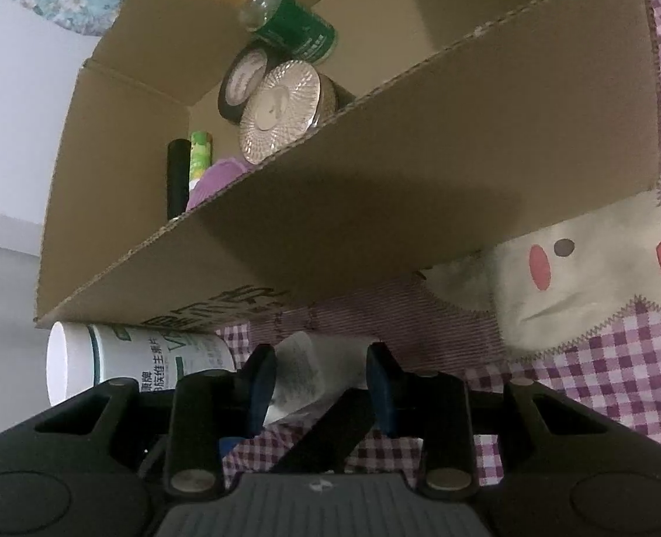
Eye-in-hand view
Prompt: Please tell me the depth of the point at column 300, row 143 as seen from the camera.
Response: Roughly 79 mm.

Prompt: Estimate the camera's range to the point at column 187, row 250.
Response: Roughly 126 mm.

Prompt: Along the viewing direction, how far away is the point at column 660, row 494?
Response: Roughly 45 mm.

Prompt: The point at column 13, row 19 or the point at column 167, row 11: which one is farther away from the camera?
Response: The point at column 13, row 19.

Prompt: Depth reading at the point at column 133, row 116?
Response: Roughly 313 mm.

Prompt: At what distance from the camera does the point at column 572, row 248 appear?
Response: Roughly 142 mm.

Prompt: What's the straight distance from the point at column 572, row 248 over to the point at column 13, row 19?
Response: Roughly 1169 mm.

